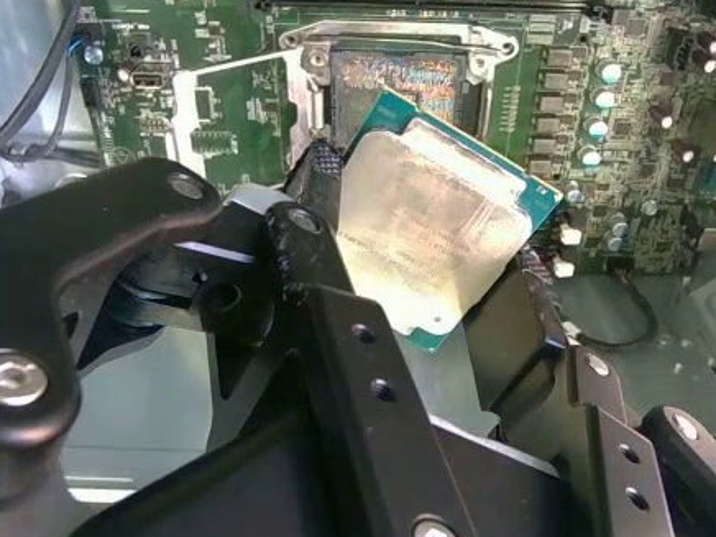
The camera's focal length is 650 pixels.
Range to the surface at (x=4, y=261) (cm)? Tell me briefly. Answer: It's roughly 7.4 cm from the lens.
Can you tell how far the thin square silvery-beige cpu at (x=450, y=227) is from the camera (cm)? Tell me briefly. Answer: Depth: 13.6 cm.
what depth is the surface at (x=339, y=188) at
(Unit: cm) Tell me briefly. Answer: It's about 13.5 cm away.
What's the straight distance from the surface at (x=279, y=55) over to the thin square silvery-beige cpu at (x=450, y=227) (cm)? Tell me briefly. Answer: Approximately 17.2 cm.
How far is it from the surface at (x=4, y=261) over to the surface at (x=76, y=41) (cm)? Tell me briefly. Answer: My estimate is 24.6 cm.
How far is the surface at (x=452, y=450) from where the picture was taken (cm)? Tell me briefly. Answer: I'd say 8.5 cm.
